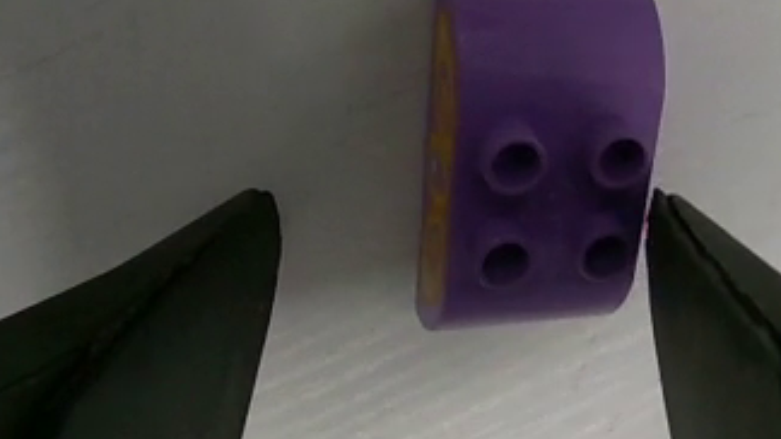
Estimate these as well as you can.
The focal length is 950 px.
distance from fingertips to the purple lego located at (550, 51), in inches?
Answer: It's 1.3 inches.
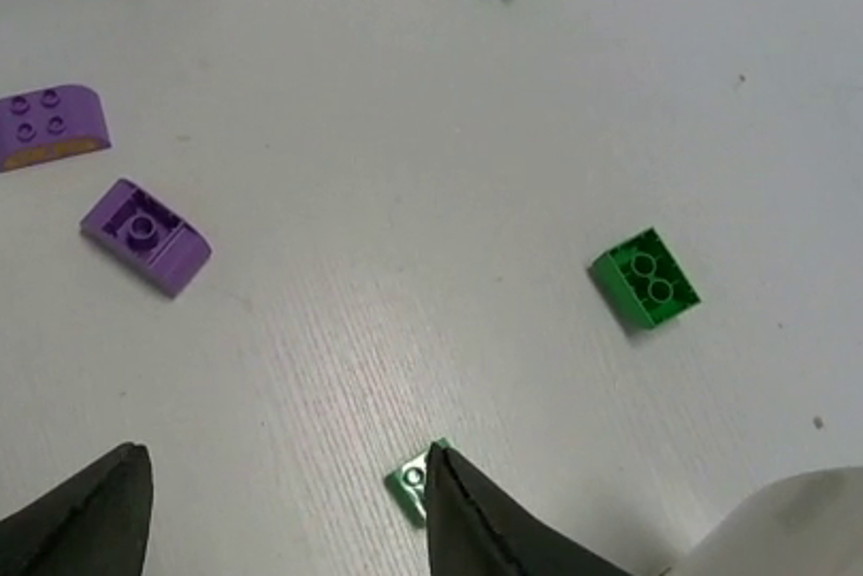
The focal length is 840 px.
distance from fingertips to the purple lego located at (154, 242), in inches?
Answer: It's 11.8 inches.
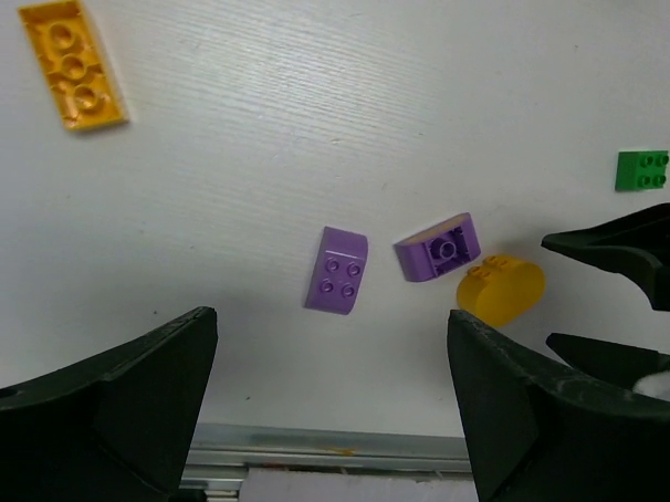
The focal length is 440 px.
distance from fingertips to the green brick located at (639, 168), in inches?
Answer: It's 13.3 inches.
